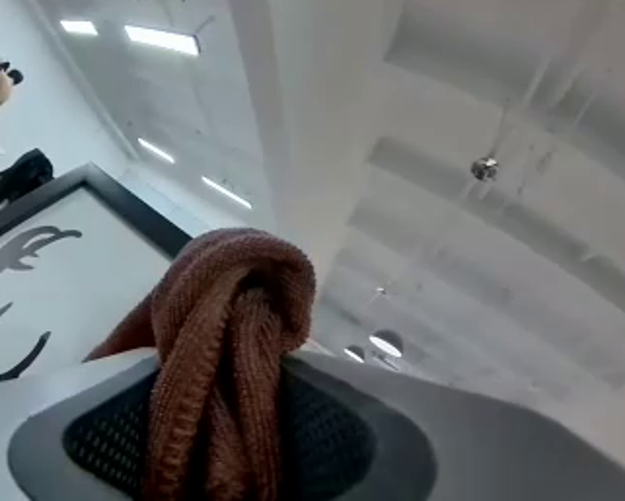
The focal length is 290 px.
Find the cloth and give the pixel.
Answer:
(222, 363)

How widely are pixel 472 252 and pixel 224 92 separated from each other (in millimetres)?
4375

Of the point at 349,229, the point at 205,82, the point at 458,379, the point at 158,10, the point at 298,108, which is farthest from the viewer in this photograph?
the point at 458,379

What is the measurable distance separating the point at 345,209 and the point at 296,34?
3409 mm

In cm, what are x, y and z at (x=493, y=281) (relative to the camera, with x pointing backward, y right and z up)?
(-434.7, 268.5, -50.4)

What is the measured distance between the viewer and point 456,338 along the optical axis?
5821mm

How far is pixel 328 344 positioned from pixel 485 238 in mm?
4597

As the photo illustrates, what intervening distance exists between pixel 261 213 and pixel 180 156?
234.7cm

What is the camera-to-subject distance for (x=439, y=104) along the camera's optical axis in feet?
8.79

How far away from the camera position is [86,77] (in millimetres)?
4483

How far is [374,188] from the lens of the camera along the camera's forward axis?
4231 mm

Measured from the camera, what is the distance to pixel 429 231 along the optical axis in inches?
171.84

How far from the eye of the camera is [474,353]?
577.0cm

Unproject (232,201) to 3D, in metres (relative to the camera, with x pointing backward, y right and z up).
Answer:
(-6.278, -1.733, 1.062)

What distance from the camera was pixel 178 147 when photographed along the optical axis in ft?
19.63

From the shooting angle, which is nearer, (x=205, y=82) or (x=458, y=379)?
(x=205, y=82)

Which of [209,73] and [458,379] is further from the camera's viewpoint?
[458,379]

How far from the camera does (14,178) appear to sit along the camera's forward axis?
1.60 metres
